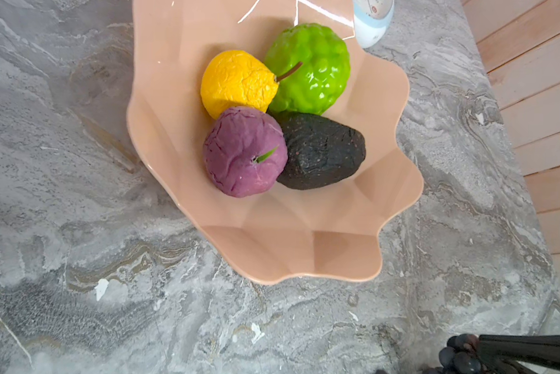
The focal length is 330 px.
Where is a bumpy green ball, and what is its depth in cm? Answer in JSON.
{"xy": [310, 44], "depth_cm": 24.0}
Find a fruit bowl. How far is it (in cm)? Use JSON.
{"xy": [284, 233], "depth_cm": 25.3}
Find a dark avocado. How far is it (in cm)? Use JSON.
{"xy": [327, 151], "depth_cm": 25.0}
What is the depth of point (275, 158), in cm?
21.5
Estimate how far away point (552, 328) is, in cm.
46.8
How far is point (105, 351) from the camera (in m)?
0.208
